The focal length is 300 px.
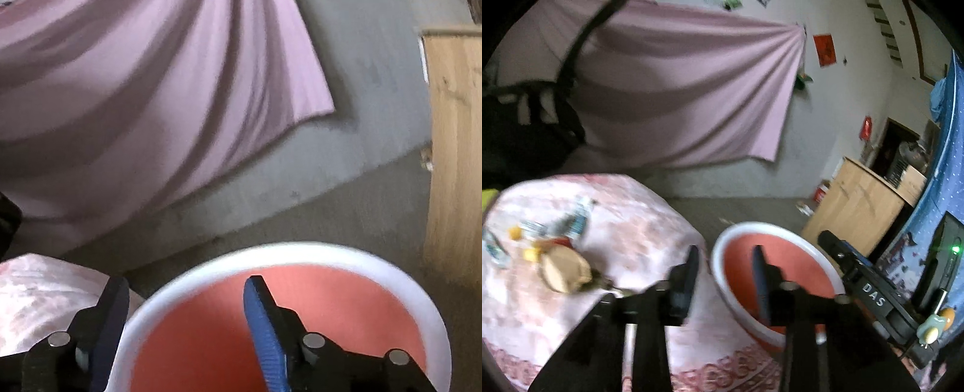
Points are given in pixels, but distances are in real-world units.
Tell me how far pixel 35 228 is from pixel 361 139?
5.071 ft

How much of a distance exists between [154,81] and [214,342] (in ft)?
2.96

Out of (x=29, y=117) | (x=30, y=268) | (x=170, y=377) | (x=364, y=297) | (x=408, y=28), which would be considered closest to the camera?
(x=170, y=377)

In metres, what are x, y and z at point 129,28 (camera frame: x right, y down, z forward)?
(-0.354, -0.583, 0.864)

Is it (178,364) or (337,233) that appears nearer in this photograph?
(178,364)

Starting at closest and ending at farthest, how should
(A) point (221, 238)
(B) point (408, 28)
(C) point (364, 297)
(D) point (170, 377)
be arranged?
(D) point (170, 377)
(C) point (364, 297)
(A) point (221, 238)
(B) point (408, 28)

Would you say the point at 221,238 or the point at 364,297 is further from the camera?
the point at 221,238

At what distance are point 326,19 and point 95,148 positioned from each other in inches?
46.19

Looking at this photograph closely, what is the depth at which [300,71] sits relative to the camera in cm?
114.5

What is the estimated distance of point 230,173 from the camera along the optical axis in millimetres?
1213

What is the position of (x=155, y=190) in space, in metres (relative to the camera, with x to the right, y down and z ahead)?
(-0.304, -0.021, 1.042)

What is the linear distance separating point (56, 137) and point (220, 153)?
23.21 inches

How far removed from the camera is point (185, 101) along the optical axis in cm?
100.5

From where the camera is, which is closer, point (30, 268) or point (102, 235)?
point (30, 268)

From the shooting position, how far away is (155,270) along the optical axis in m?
1.16

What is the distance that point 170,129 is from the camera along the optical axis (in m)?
1.01

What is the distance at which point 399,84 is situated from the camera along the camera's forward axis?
4.967ft

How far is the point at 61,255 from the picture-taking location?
971 millimetres

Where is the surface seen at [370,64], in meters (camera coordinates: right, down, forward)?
(0.718, -0.680, 1.384)

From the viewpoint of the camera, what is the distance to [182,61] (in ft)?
3.19

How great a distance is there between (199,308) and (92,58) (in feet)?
2.99

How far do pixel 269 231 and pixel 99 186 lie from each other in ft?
2.33

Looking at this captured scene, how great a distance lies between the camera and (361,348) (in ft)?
0.87
